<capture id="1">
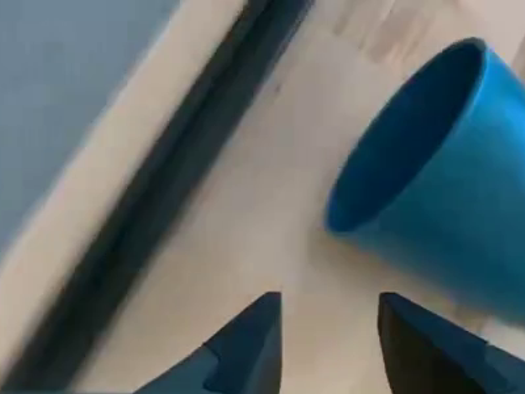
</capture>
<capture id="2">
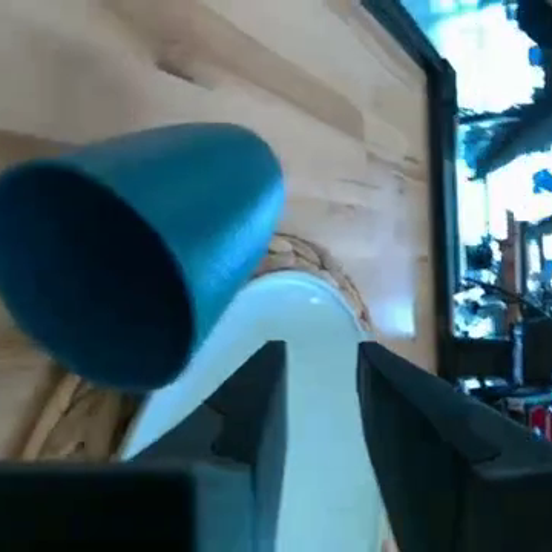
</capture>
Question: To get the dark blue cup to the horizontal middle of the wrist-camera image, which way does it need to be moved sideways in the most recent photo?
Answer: right

